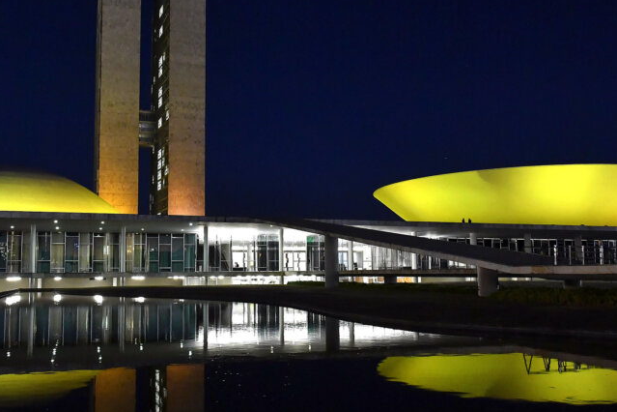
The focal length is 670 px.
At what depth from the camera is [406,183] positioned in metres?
55.7

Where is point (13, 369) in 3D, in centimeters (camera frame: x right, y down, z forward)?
(-410, 227, 907)

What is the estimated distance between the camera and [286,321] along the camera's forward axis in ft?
56.5

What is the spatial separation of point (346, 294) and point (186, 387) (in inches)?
719

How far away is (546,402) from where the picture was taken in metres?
6.99

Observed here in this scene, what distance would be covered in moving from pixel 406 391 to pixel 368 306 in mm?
12064

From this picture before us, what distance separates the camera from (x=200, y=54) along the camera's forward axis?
242 ft

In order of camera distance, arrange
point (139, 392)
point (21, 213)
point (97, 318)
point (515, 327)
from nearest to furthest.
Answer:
point (139, 392)
point (515, 327)
point (97, 318)
point (21, 213)

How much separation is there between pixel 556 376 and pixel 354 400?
302 centimetres

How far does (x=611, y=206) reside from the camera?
51351 mm

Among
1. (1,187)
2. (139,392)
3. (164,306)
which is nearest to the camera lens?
(139,392)

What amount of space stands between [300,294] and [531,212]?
29485 millimetres

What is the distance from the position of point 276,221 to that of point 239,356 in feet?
89.1

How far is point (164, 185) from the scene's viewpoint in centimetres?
7523

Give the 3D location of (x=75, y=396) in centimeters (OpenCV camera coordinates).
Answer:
(-259, 211, 729)

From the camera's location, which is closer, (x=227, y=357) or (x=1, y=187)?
(x=227, y=357)

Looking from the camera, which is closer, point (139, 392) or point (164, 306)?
point (139, 392)

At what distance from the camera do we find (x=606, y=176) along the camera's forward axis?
49.3m

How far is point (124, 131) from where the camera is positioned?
7204cm

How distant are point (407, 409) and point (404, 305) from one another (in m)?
12.2

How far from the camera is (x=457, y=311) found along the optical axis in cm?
1651

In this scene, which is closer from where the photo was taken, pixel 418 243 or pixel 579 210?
pixel 418 243

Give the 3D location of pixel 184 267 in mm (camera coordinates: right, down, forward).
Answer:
(-8866, 4402, 47440)
